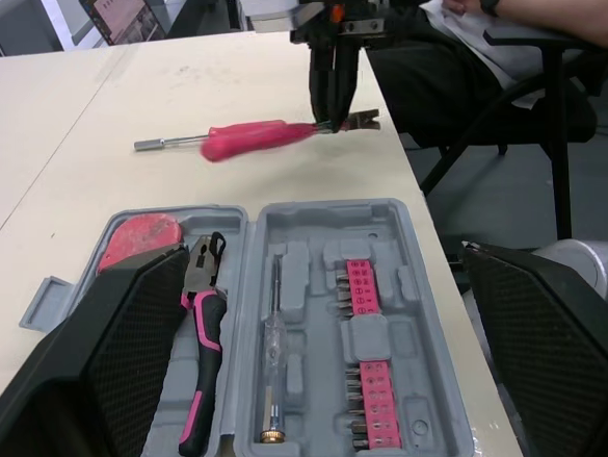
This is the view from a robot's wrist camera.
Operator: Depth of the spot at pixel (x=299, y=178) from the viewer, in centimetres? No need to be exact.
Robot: Around 40 cm
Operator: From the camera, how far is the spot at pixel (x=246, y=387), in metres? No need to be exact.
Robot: Around 0.23 m
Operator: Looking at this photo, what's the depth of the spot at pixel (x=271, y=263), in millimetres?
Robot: Around 302 mm
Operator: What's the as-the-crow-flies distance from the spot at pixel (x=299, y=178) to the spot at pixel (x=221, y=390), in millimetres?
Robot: Around 220 mm
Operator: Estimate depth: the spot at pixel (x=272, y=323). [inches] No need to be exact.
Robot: Around 10 in
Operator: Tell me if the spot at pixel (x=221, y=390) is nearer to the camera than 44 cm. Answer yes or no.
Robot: Yes
